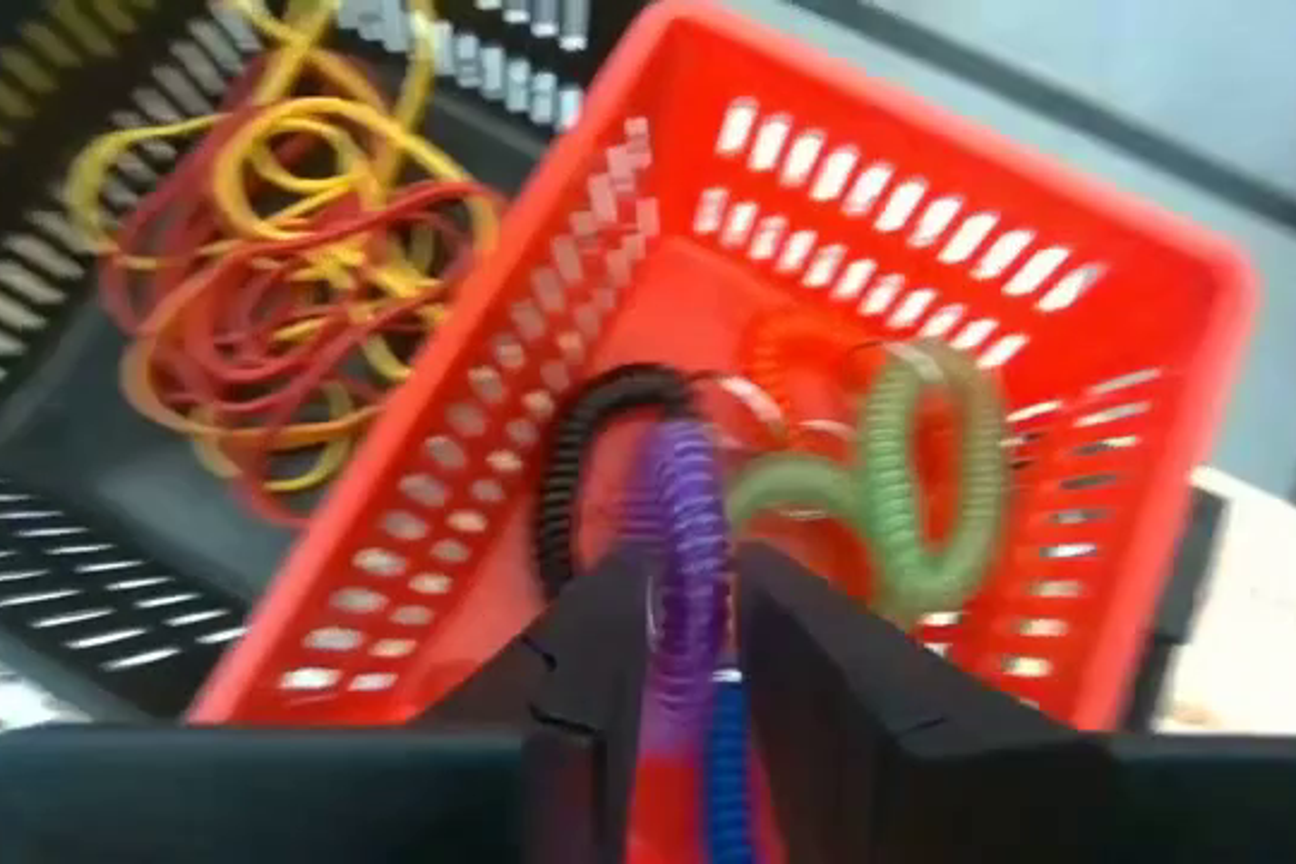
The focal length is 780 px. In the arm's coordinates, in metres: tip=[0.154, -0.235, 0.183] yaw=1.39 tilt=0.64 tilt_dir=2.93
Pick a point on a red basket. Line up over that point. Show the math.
Red basket: at (757, 183)
Spot straight below the gripper: (703, 570)
Offset right in the picture ≈ 0.016 m
Offset up in the picture ≈ 0.082 m
Picture right, in the arm's axes = (cos(yaw), sin(yaw)) = (cos(1.39), sin(1.39)) = (0.180, 0.984)
Picture up, in the arm's axes = (-sin(yaw), cos(yaw)) = (-0.984, 0.180)
Move = offset right · picture right + offset up · picture up = 0.016 · (0.180, 0.984) + 0.082 · (-0.984, 0.180) = (-0.078, 0.031) m
New position = tip + move = (0.154, -0.235) + (-0.078, 0.031) = (0.076, -0.204) m
Distance to move = √((-0.078)² + 0.031²) = 0.084 m
Lined up to begin with (within 0.02 m)? 0.084 ≥ 0.02, so no
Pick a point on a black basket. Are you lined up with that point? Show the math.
Black basket: at (63, 538)
Spot straight below the gripper: (703, 570)
Offset right in the picture ≈ -0.119 m
Offset up in the picture ≈ 0.010 m
Picture right, in the arm's axes = (cos(yaw), sin(yaw)) = (cos(1.39), sin(1.39)) = (0.180, 0.984)
Picture up, in the arm's axes = (-sin(yaw), cos(yaw)) = (-0.984, 0.180)
Move = offset right · picture right + offset up · picture up = -0.119 · (0.180, 0.984) + 0.010 · (-0.984, 0.180) = (-0.031, -0.115) m
New position = tip + move = (0.154, -0.235) + (-0.031, -0.115) = (0.123, -0.350) m
Distance to move = √((-0.031)² + (-0.115)²) = 0.119 m
Lined up (within 0.02 m)? 0.119 ≥ 0.02, so no
